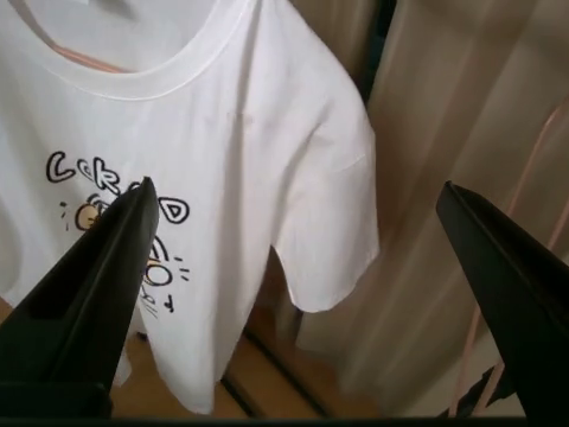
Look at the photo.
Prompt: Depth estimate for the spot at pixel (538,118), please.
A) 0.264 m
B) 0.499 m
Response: B

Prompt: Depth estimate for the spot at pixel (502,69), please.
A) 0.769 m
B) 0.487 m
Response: B

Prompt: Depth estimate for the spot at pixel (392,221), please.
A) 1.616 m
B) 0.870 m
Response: B

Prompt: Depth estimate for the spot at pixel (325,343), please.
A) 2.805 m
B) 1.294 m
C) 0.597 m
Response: B

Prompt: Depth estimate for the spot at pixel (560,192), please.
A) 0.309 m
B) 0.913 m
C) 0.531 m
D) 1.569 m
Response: C

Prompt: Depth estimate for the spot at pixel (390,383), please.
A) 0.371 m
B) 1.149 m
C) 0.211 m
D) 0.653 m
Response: B

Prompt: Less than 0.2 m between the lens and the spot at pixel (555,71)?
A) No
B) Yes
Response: A

